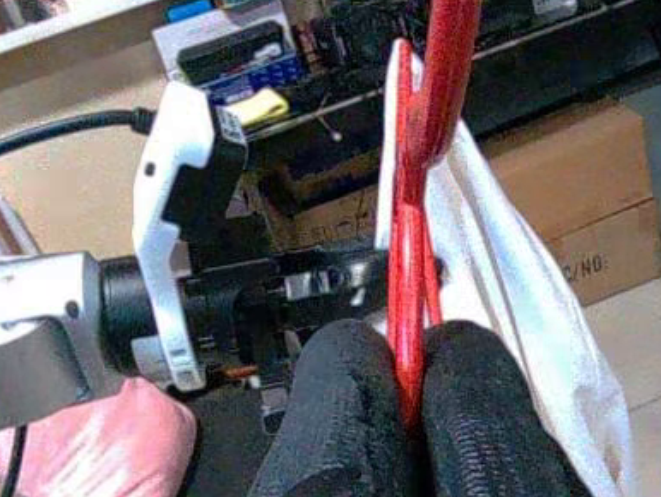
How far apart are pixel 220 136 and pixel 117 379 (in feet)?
0.39

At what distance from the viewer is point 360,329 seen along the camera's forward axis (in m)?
0.09

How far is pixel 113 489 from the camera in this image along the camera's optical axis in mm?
859

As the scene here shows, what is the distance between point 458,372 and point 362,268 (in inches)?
7.46

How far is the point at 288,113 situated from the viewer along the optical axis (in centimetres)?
126.4

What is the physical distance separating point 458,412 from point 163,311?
0.721 feet

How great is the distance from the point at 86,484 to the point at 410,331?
88.1 centimetres

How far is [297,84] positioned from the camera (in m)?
1.40

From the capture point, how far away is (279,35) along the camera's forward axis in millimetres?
1546

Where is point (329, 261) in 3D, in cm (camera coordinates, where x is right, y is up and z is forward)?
(-0.1, -0.6, 27.4)

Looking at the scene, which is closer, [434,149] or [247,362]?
[434,149]

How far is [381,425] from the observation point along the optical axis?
6.8 cm

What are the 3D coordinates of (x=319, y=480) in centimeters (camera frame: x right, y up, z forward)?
(-0.1, -2.1, 6.1)

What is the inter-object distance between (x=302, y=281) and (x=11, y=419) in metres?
0.13

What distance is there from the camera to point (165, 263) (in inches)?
10.58

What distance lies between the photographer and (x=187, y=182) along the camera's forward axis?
253mm

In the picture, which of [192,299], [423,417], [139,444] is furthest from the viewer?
[139,444]

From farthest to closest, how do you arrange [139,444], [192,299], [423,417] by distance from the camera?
[139,444] → [192,299] → [423,417]

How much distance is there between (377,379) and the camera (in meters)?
0.07

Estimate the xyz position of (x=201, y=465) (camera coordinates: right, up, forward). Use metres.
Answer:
(-0.179, -0.299, 0.934)

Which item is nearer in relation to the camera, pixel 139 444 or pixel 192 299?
pixel 192 299
